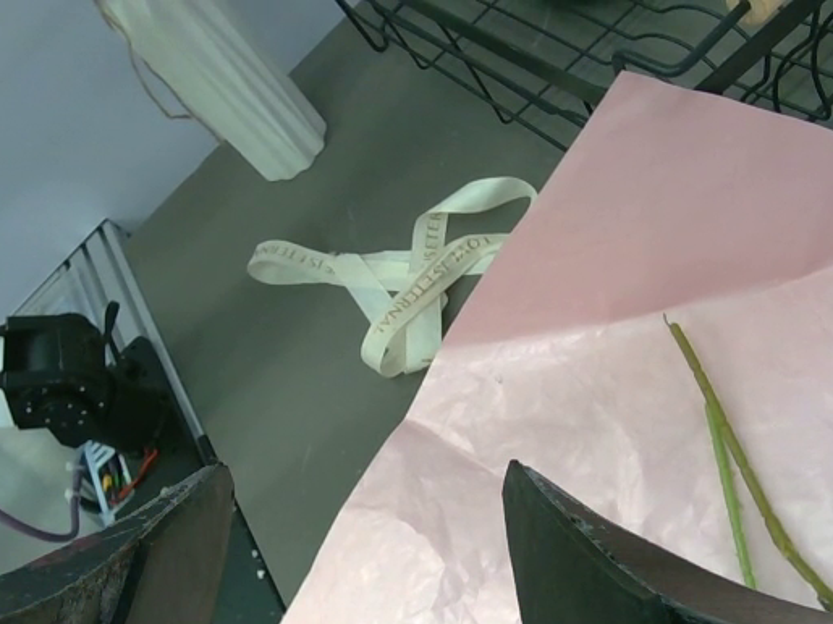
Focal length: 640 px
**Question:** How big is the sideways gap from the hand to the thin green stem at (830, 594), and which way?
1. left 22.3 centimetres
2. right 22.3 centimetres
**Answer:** 2.

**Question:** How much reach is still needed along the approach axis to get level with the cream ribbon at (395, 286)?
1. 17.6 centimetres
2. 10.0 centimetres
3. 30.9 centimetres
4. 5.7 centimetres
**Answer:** 3.

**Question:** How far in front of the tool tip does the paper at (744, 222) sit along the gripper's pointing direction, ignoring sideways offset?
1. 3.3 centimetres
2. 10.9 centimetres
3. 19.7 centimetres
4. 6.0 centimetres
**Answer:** 3.

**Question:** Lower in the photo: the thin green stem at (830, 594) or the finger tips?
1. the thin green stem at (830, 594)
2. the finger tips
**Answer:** 1.

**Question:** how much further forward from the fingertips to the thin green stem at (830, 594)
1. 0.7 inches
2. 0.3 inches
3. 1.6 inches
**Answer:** 3.

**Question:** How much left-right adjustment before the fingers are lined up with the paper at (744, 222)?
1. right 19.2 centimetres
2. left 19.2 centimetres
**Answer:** 1.

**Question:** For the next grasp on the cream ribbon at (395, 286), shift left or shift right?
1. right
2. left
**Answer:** 1.

